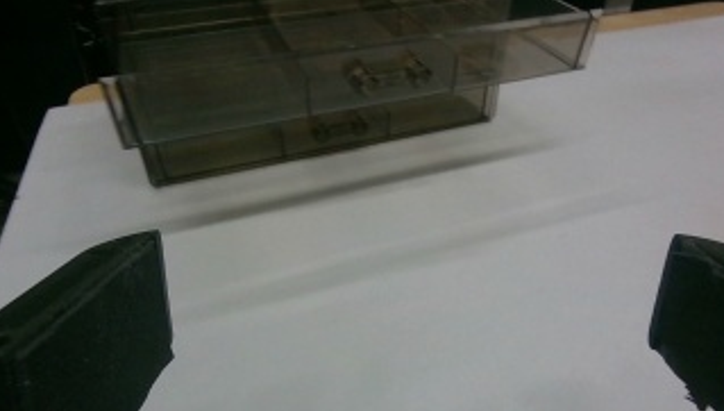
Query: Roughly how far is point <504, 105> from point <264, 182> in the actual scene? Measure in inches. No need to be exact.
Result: 8 inches.
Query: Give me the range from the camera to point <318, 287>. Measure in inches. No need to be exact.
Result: 9 inches.
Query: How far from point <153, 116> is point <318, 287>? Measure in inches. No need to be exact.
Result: 4 inches.
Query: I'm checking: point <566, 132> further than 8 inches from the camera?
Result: Yes.
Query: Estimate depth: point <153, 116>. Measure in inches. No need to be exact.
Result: 9 inches.
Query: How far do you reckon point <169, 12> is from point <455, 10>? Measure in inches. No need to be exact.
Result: 6 inches.
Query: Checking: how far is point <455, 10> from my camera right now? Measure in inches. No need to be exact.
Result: 12 inches.
